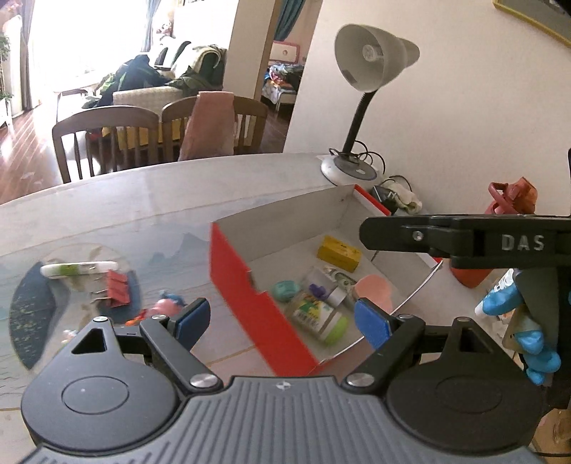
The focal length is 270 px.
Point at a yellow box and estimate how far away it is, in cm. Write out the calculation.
Pixel: (338, 253)
Edge pixels: (320, 245), (358, 263)
Apparent span = √((358 − 320)² + (263 − 245)²) = 42 px
True span ≈ 6.9 cm
Depth = focal length × true span / apparent span = 270 × 6.9 / 42 = 44.4 cm
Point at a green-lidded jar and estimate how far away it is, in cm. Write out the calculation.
Pixel: (324, 321)
Edge pixels: (291, 299), (342, 334)
Apparent span = √((342 − 291)² + (334 − 299)²) = 62 px
True span ≈ 7.9 cm
Depth = focal length × true span / apparent span = 270 × 7.9 / 62 = 34.4 cm
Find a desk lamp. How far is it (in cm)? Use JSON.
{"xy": [371, 57], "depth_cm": 39.4}
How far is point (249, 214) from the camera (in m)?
0.35
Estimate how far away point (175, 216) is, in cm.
45.6
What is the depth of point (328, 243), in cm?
43.7
